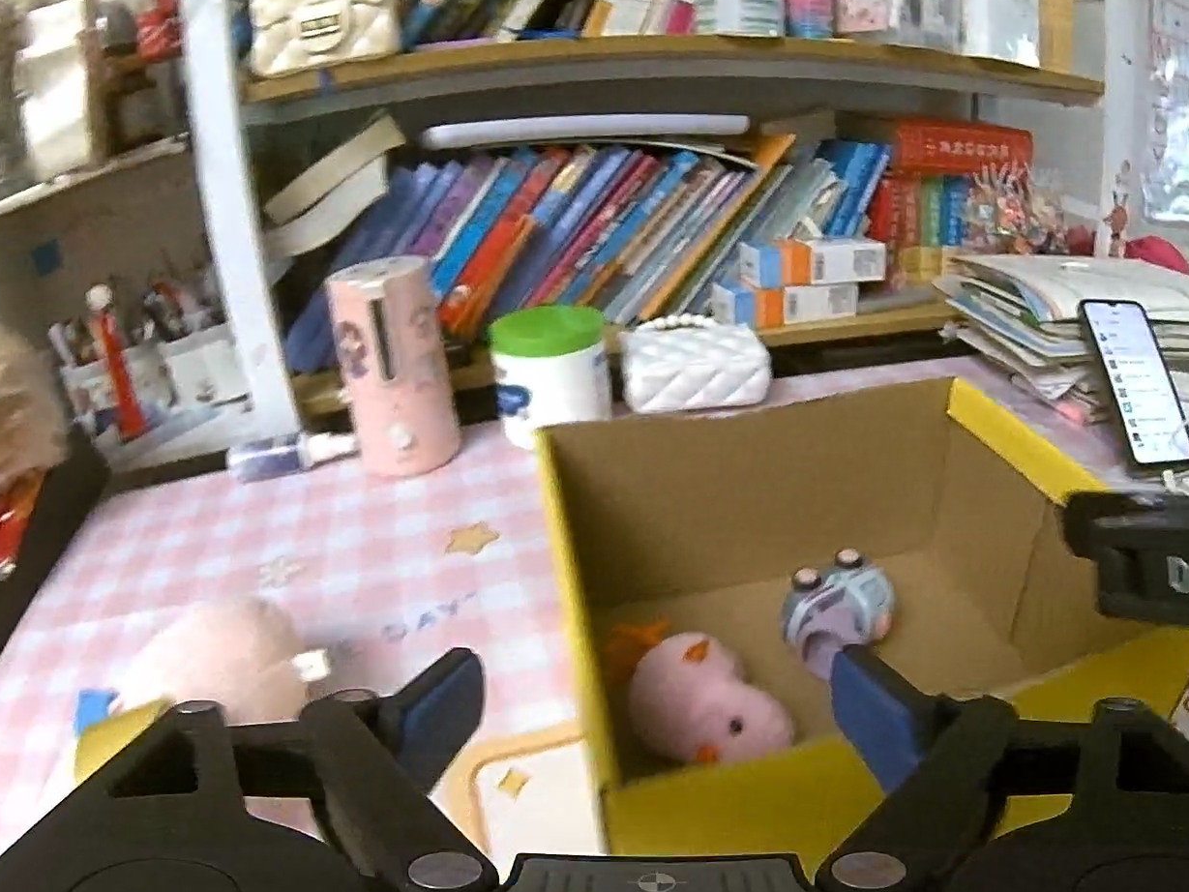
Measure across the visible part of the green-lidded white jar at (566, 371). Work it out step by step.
Actual span ≈ 8.9 cm
Opposite edges: (496, 382), (607, 366)
Apparent span = √((607 - 496)² + (382 - 366)²) = 112 px
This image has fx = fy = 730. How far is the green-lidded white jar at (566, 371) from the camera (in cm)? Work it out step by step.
Depth = focal length · actual span / apparent span = 730 · 8.9 / 112 = 58.0 cm
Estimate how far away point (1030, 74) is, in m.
0.637
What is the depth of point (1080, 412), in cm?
60.2
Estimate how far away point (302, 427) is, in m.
0.602
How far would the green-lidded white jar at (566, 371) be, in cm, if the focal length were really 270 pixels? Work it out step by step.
Depth = focal length · actual span / apparent span = 270 · 8.9 / 112 = 21.5 cm
